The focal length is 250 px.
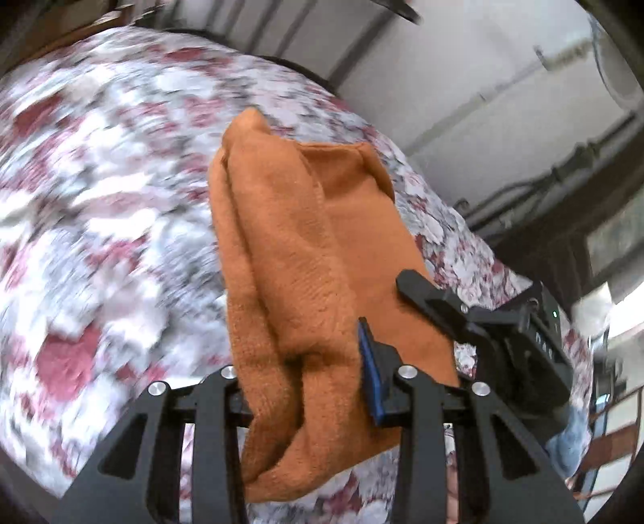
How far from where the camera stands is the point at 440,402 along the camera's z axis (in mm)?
66

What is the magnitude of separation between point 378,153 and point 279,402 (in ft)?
1.64

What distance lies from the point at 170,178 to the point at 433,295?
291 mm

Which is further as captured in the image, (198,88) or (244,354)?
(198,88)

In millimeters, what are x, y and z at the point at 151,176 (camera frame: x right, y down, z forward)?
(-193, -104, 226)

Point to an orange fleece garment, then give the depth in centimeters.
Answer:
[305,258], 10.1 centimeters

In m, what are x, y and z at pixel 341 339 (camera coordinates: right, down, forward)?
(0.008, 0.027, 0.090)

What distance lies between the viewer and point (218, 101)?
289 millimetres

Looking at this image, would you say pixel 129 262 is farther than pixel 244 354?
Yes

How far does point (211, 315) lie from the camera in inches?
9.11

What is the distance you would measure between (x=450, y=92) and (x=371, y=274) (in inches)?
33.44

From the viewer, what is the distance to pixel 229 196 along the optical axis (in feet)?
0.41

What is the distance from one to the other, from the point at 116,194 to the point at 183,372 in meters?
0.20

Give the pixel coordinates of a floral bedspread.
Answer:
(100, 225)

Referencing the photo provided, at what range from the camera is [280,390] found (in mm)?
82

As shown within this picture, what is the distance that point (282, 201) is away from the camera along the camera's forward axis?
0.11 m

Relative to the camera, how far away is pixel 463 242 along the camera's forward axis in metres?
0.54

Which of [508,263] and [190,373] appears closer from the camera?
[190,373]

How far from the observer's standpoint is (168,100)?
0.782 ft
